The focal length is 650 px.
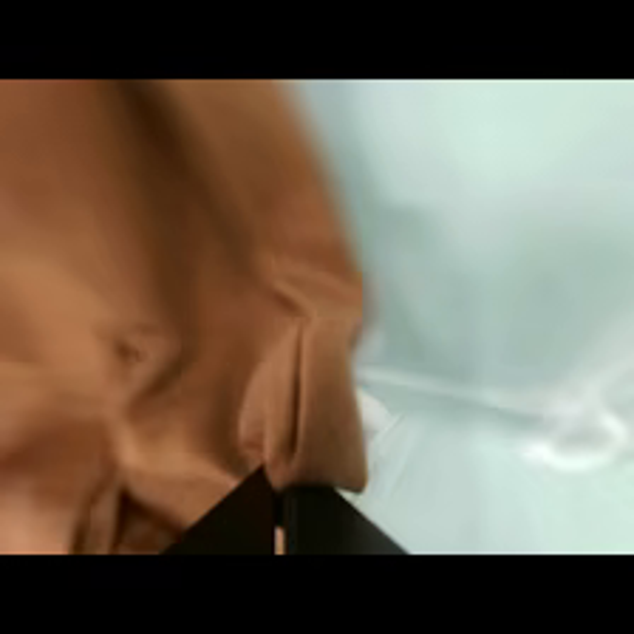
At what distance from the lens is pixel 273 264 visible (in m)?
0.158

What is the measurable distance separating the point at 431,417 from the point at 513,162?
0.067 m

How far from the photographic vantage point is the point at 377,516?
18.9 cm

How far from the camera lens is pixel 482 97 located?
0.117 m

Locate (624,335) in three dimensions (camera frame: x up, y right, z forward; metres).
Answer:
(0.003, 0.068, 0.128)

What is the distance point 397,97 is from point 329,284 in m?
0.046

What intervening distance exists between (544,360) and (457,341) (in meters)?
0.019

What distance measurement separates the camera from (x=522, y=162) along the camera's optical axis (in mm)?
120

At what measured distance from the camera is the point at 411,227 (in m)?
0.139

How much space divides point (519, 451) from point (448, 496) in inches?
1.03

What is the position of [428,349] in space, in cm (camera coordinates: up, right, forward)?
(0.1, 3.6, 15.4)

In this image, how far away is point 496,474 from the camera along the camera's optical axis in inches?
6.29

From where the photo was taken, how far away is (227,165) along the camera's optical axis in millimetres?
147

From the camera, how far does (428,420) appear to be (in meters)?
0.164

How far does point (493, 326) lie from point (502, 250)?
0.018 meters

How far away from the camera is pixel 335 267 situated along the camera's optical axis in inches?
6.05

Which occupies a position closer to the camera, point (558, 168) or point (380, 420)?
point (558, 168)

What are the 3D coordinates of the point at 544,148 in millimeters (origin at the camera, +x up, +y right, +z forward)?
(37, 48, 117)

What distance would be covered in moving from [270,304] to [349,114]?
0.050m

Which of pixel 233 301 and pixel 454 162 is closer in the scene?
pixel 454 162
